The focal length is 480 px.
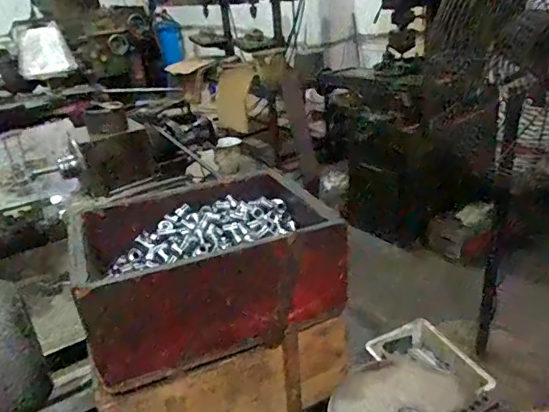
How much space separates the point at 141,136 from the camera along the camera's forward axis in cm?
129.3

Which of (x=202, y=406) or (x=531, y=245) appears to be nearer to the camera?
(x=202, y=406)

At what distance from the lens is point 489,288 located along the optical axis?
2020mm

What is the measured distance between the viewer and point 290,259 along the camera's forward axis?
63.5cm

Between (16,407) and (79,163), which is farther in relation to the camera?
(79,163)

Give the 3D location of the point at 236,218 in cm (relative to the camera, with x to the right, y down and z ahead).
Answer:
(-5.9, 2.0, 74.4)

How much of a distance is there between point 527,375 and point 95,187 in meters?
1.785

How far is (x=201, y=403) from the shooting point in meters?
0.655

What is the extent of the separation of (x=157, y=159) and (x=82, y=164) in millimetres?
191

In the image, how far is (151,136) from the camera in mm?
1303

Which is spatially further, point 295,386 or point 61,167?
point 61,167

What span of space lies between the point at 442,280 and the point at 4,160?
230.3 centimetres

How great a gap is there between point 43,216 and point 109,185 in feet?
0.596

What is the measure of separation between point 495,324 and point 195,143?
1.407 metres

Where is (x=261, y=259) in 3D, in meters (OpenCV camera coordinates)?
(-0.017, 0.069, 0.623)

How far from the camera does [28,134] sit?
2.631m

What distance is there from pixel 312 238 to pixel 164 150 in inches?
31.18

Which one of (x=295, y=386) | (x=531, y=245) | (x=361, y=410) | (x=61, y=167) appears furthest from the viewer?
(x=531, y=245)

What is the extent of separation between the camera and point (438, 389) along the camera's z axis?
611 mm

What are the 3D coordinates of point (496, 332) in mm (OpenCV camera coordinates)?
(893, 511, 1930)

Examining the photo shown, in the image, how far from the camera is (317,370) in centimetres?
74.5

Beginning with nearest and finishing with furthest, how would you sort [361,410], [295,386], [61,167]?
1. [361,410]
2. [295,386]
3. [61,167]

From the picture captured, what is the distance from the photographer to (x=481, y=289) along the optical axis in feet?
6.643
